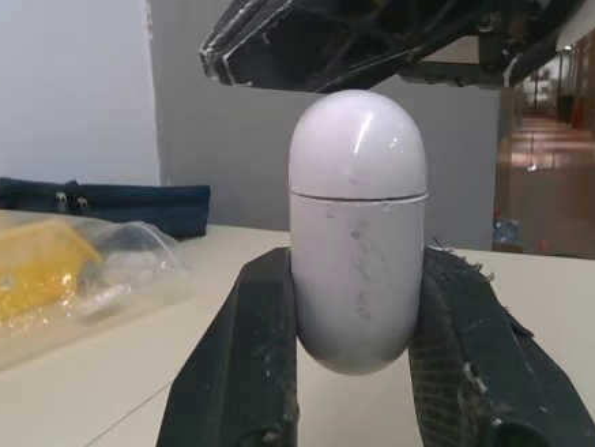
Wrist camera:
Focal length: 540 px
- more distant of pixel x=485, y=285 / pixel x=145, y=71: Pixel x=145, y=71
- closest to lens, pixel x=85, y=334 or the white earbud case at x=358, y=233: The white earbud case at x=358, y=233
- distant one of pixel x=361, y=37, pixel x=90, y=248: Pixel x=90, y=248
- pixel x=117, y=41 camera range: 34.2in
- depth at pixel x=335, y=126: 3.1in
